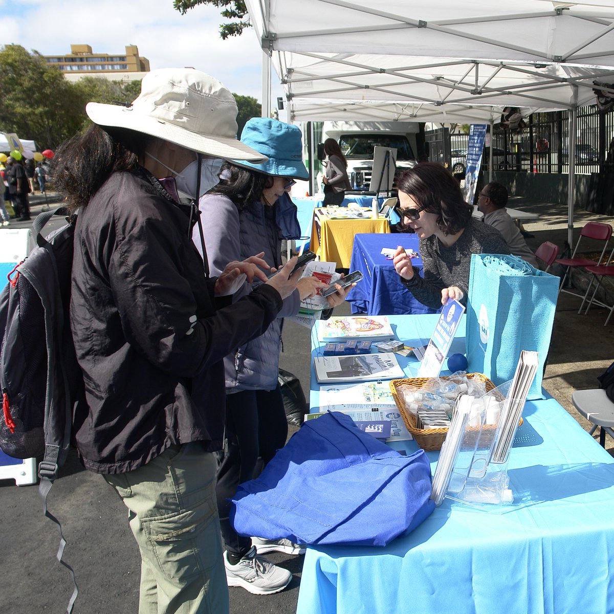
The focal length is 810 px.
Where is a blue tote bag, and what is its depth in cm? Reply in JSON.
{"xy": [335, 489], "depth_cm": 182.8}
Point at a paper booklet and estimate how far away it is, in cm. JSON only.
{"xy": [514, 404], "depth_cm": 181.5}
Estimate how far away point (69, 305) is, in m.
1.873
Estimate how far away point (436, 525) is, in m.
1.838
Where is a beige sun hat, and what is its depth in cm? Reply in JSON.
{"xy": [181, 113], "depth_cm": 187.8}
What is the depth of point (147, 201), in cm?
177.5
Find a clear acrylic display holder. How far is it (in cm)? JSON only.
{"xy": [484, 456], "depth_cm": 188.6}
